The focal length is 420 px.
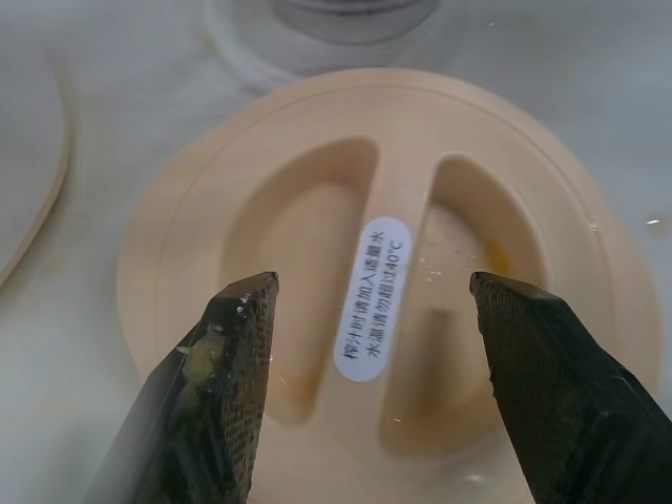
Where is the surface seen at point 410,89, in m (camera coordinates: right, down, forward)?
(0.021, -0.047, 0.119)

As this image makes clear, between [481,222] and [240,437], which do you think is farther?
[481,222]

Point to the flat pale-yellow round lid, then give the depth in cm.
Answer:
[316,189], 11.8 cm

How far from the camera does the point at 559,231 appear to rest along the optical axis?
0.339 feet

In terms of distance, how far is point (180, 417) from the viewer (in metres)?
0.055

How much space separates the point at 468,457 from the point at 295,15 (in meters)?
0.158

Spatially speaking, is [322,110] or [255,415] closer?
[255,415]

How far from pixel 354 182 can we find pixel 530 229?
48 millimetres

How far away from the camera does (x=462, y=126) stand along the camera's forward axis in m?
0.112

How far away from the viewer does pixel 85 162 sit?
0.477ft

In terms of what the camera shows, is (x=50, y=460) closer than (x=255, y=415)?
No

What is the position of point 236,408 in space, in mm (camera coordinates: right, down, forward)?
(-16, 26, 67)

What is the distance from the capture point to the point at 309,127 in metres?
0.120

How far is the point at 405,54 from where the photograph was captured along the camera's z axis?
14.8 cm

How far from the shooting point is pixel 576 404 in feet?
0.198

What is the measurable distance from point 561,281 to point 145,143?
139 mm

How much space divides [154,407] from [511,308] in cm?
7.1

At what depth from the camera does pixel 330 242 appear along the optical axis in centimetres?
11.7
